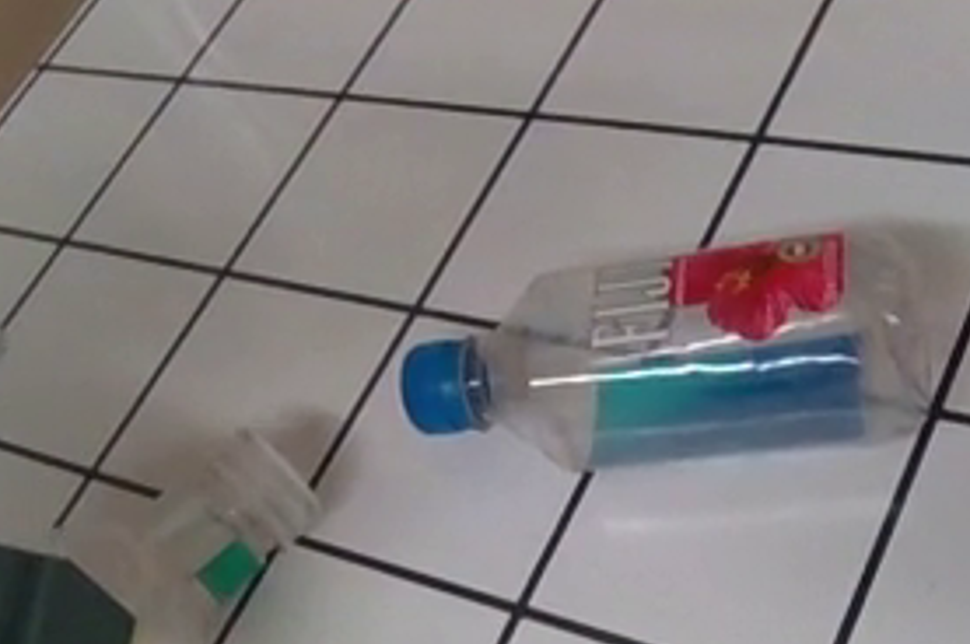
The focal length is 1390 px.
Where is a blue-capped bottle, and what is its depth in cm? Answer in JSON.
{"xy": [698, 358], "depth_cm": 40.2}
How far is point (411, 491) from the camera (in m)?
0.47
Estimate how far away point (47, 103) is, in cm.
68.5
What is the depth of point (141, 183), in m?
0.62
